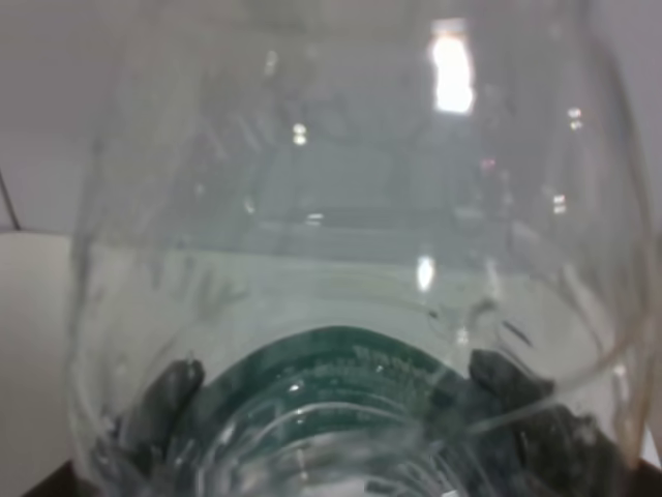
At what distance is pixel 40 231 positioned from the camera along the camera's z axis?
0.342 metres

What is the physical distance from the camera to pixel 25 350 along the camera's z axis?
297 mm

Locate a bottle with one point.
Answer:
(341, 186)

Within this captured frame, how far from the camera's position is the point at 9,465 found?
0.863ft

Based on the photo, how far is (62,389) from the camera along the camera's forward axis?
0.281m

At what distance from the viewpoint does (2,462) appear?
26.4 centimetres

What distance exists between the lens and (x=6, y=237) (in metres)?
0.336
